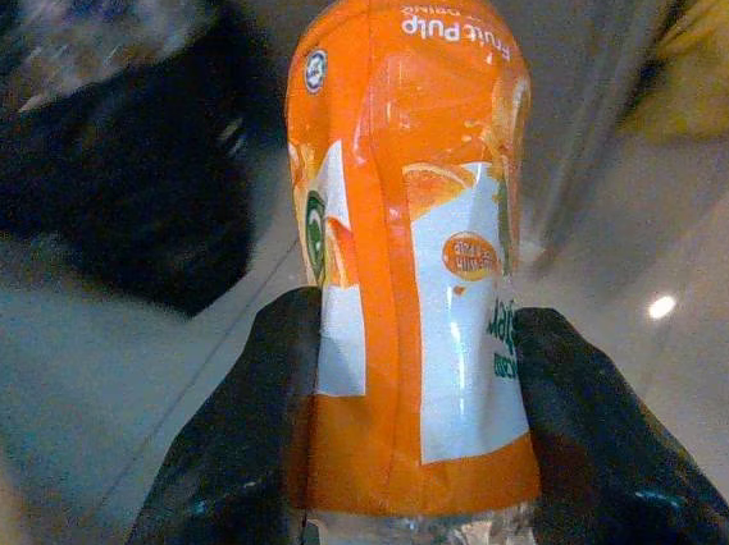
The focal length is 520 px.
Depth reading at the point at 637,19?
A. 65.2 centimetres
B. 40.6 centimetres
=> B
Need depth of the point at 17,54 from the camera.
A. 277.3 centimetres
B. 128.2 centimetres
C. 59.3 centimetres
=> C
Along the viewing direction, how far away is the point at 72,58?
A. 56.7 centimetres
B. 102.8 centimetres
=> A
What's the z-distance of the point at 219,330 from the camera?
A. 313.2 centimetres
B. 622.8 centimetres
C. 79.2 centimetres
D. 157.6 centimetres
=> C
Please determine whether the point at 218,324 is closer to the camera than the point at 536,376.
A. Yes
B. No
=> B
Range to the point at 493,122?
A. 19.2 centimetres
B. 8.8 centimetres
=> B
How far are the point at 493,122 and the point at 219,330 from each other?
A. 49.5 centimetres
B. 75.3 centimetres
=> B
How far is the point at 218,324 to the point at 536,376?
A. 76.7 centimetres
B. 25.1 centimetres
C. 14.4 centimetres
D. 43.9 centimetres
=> A
